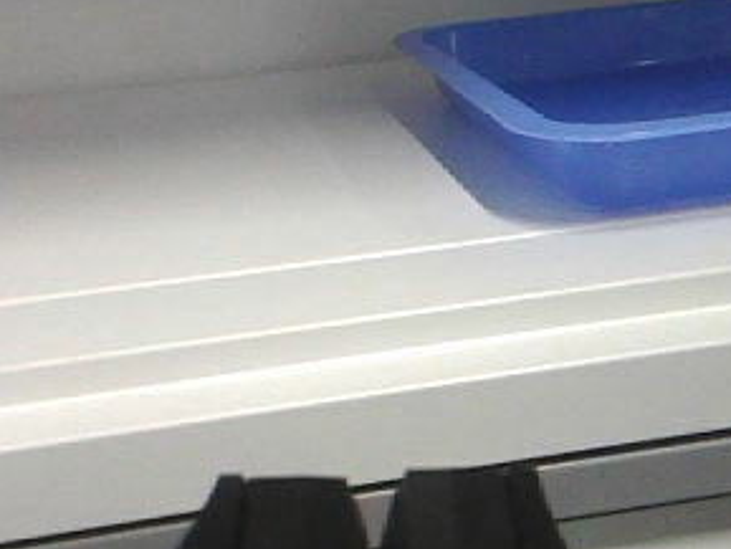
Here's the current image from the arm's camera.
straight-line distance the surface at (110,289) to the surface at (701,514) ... 7.2 inches
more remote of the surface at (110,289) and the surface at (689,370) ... The surface at (110,289)
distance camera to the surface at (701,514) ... 13.6 inches
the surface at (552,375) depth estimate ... 12.4 inches
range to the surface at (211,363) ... 12.8 inches
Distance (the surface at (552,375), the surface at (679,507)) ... 2.4 inches
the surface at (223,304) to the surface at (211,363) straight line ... 1.5 inches
